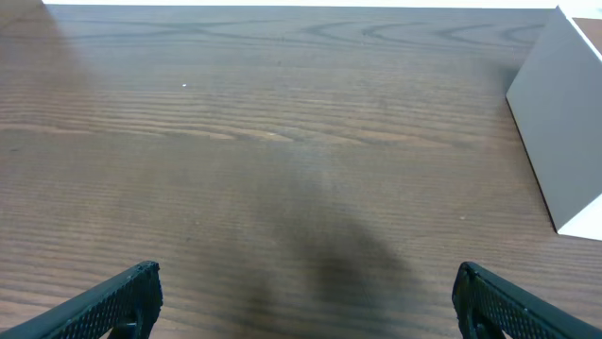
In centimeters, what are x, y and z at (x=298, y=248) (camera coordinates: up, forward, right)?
(-6.1, 23.6, -0.2)

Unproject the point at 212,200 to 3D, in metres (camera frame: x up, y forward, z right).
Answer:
(-0.027, 0.268, -0.077)

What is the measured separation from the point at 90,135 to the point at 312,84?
0.841 feet

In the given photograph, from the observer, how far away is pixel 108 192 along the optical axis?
278 millimetres

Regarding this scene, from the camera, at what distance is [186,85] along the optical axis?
388 mm

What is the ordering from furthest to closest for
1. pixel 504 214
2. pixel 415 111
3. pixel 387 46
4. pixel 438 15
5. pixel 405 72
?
pixel 438 15 → pixel 387 46 → pixel 405 72 → pixel 415 111 → pixel 504 214

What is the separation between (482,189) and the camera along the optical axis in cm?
26.9

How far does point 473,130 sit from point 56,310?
1.151 ft

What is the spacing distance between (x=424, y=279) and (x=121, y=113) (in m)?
0.355

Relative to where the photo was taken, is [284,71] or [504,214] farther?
[284,71]

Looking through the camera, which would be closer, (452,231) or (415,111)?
(452,231)

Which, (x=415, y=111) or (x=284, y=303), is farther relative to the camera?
(x=415, y=111)

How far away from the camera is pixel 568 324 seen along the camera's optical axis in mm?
60

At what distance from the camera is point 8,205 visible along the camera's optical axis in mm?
271

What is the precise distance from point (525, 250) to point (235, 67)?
14.73 inches

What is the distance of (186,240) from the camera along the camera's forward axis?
0.798ft

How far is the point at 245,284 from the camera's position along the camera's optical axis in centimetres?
21.8

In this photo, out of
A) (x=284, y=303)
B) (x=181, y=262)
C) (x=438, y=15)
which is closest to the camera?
(x=284, y=303)

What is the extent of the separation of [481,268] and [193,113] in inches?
12.93

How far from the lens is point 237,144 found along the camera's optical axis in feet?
1.029

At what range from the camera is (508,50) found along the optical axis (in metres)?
0.427

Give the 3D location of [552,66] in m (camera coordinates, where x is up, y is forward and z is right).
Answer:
(0.092, 0.270, 0.224)
